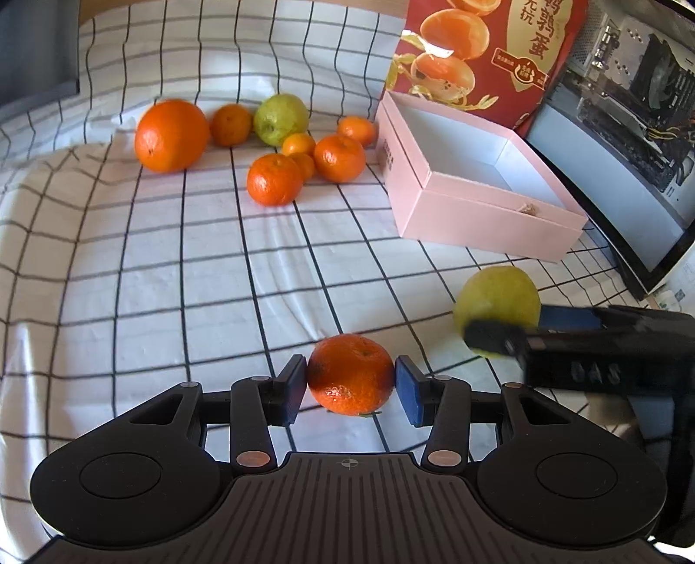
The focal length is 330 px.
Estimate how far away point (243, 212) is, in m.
0.253
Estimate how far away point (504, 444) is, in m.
0.061
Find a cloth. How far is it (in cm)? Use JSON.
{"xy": [173, 282], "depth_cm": 19.8}
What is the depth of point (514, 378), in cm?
20.9
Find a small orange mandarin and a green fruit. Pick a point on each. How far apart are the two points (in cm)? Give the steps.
Small orange mandarin: at (351, 372), depth: about 13.6 cm
Green fruit: at (280, 119), depth: about 28.9 cm
Offset in the image plane: about 21.5 cm
Depth offset = 28.9 - 13.6 = 15.3 cm
Distance = sqrt(offset in the image plane^2 + depth offset^2) = sqrt(21.5^2 + 15.3^2) = 26.4 cm
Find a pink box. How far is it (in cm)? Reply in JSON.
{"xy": [478, 216], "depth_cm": 25.9}
